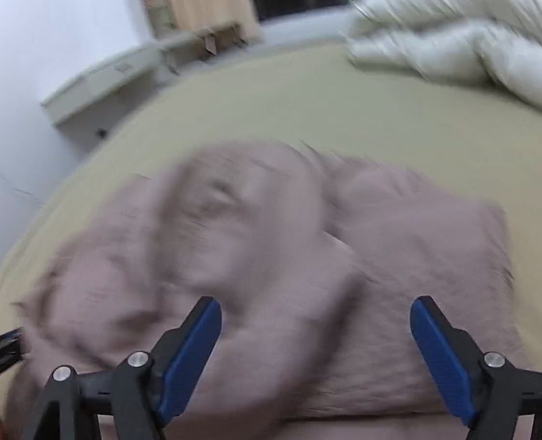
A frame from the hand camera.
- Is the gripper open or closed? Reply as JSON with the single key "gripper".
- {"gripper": "open"}
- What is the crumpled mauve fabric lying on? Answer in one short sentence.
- The crumpled mauve fabric is lying on a beige bed-like surface.
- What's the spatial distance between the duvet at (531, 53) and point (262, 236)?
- 555 mm.
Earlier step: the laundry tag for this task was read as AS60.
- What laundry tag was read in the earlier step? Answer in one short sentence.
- The laundry tag was read as AS60.
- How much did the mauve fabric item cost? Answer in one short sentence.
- The photo doesn't show what the mauve fabric item cost, so I can't tell.
